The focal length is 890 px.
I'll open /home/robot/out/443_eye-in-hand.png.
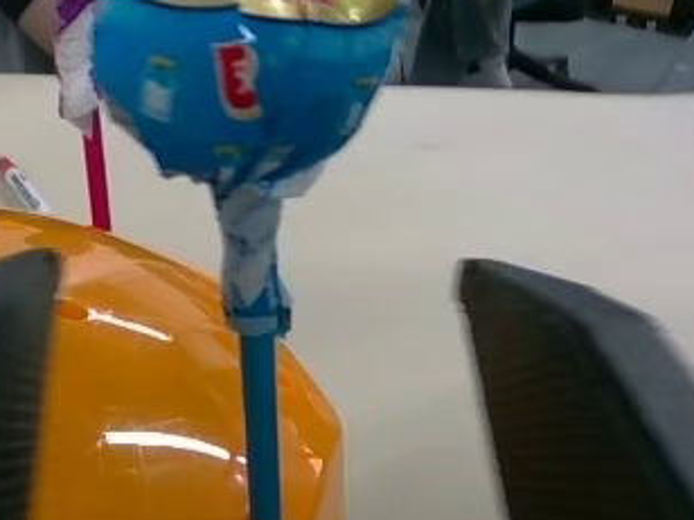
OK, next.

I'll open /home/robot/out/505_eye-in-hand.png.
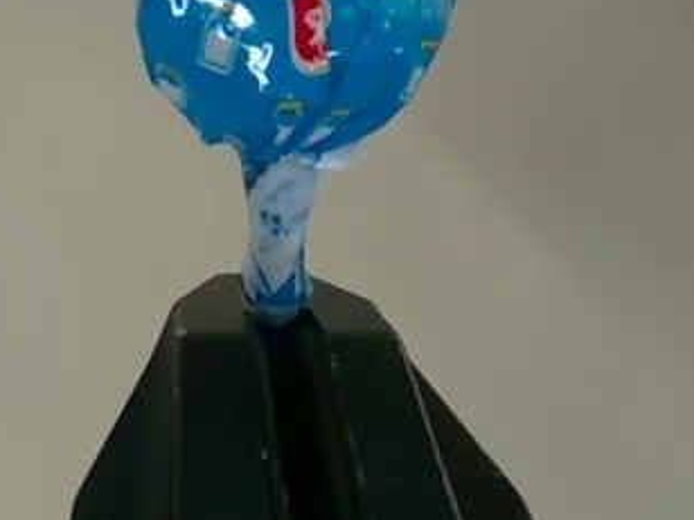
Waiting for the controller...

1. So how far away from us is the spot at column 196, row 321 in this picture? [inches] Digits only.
3.2
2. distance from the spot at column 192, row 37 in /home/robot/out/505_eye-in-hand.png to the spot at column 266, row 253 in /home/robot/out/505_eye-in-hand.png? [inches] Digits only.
0.8
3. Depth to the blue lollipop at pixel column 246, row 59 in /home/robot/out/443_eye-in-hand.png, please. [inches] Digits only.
3.6
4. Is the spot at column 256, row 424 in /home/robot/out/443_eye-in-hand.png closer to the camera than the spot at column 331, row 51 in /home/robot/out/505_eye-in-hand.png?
No.
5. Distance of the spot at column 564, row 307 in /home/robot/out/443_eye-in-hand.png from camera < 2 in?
No.
